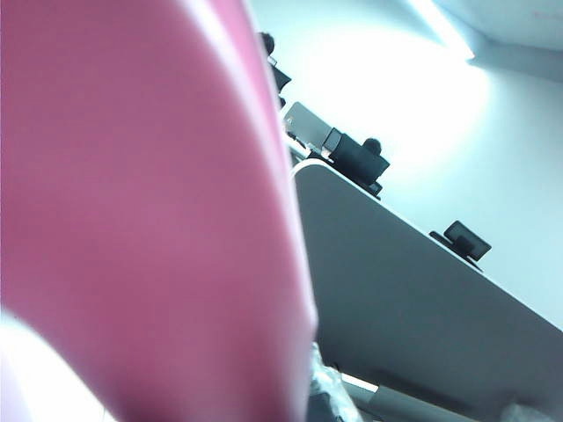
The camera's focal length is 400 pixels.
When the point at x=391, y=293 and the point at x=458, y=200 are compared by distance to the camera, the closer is the point at x=391, y=293.
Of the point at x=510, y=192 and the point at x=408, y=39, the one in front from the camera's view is the point at x=510, y=192.
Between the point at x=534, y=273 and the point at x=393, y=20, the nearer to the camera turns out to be the point at x=534, y=273.
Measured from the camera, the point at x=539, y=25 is 11.4 ft away.
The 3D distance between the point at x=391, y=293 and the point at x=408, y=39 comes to 14.4 ft.
